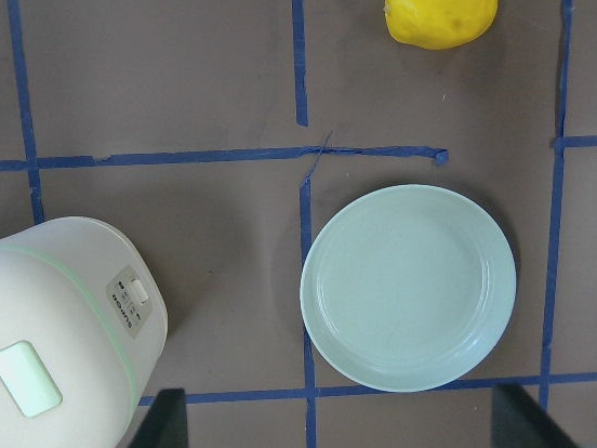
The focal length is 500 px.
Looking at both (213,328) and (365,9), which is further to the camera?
(213,328)

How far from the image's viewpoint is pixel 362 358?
0.49 meters

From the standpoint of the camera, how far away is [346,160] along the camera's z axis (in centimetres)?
46.0

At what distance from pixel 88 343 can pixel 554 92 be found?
1.428 feet

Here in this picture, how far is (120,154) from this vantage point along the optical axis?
1.484 ft

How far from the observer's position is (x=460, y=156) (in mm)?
462

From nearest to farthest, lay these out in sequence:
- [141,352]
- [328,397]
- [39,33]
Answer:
[141,352] < [39,33] < [328,397]

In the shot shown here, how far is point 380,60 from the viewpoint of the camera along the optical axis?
1.449ft

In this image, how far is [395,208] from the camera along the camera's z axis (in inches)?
18.02

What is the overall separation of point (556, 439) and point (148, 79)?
1.367 ft

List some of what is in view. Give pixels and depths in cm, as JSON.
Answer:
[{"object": "small switch panel", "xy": [129, 300], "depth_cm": 37.9}]

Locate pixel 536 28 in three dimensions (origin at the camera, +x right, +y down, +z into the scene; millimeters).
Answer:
(213, -175, 440)

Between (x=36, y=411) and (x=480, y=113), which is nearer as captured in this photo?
(x=36, y=411)

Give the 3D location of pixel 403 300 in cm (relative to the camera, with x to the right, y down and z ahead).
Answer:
(10.1, 7.3, 48.2)

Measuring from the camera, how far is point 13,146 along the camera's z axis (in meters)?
0.45

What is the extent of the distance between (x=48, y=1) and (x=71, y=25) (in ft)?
0.09

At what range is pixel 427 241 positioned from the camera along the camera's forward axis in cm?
47.0

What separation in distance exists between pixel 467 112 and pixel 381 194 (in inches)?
4.35
